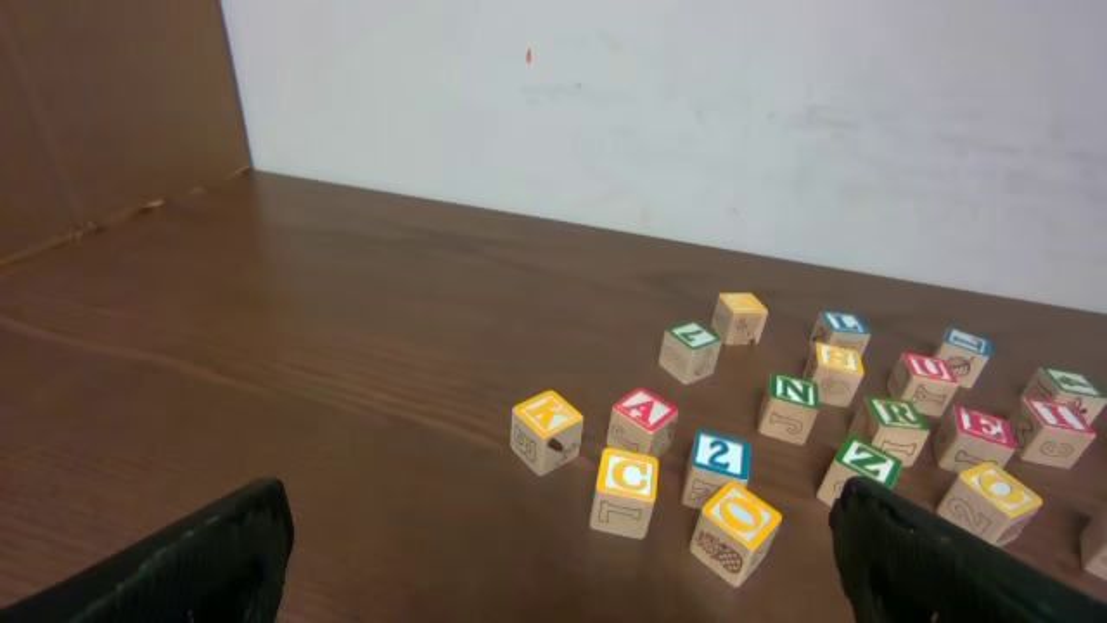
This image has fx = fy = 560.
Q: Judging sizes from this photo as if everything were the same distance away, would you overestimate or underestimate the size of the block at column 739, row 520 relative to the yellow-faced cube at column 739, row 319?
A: Overestimate.
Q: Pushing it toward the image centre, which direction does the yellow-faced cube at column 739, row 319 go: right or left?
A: Left.
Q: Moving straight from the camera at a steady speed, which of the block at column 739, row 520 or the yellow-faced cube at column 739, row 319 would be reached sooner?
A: The block.
